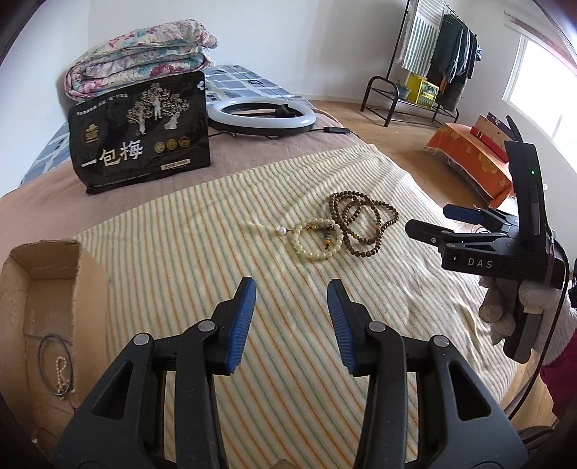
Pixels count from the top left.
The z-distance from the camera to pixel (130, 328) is 15 centimeters.
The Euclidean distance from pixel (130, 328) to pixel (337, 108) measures 194 centimeters.
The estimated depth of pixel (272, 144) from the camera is 40 centimeters.
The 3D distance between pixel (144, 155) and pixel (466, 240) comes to 40 centimeters.
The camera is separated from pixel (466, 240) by 14 centimeters.
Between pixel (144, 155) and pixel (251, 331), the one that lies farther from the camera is pixel (144, 155).
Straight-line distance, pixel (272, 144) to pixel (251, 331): 33 centimeters.
